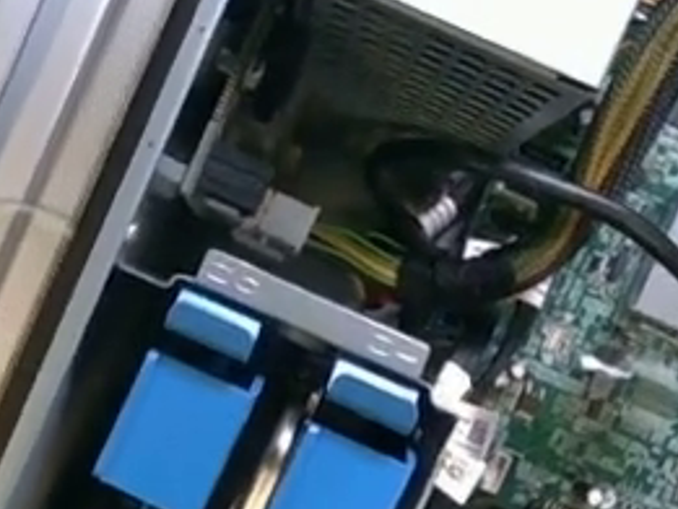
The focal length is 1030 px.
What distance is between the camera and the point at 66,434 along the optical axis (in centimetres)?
20.7

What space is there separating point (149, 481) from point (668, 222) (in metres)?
0.207

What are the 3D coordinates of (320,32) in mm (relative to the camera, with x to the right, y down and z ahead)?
(-4, -45, 215)

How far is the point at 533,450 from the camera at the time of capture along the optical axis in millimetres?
329

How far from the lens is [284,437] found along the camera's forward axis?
19.4 centimetres

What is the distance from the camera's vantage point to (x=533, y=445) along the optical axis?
1.080 ft

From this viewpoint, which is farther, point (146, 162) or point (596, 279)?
point (596, 279)

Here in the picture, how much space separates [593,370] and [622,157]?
0.319 ft

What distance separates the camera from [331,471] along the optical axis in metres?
0.186

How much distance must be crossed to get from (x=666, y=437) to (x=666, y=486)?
0.016 m

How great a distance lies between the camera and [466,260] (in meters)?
0.262

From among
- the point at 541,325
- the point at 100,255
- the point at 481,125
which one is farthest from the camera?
the point at 541,325

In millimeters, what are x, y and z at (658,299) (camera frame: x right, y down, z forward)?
(98, 15, 326)

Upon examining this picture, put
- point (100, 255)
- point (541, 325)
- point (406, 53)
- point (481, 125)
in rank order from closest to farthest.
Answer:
point (100, 255), point (406, 53), point (481, 125), point (541, 325)

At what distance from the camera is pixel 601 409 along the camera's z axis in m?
0.331

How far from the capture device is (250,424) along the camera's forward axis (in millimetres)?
196

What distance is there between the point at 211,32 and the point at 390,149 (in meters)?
0.101

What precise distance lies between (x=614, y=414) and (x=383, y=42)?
174 mm

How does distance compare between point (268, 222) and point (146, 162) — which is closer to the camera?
point (146, 162)

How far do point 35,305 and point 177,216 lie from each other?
14.3 centimetres

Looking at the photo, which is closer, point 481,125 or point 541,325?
point 481,125

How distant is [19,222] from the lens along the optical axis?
1.135 feet

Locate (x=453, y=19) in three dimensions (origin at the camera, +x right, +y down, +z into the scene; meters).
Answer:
(0.019, -0.040, 0.182)
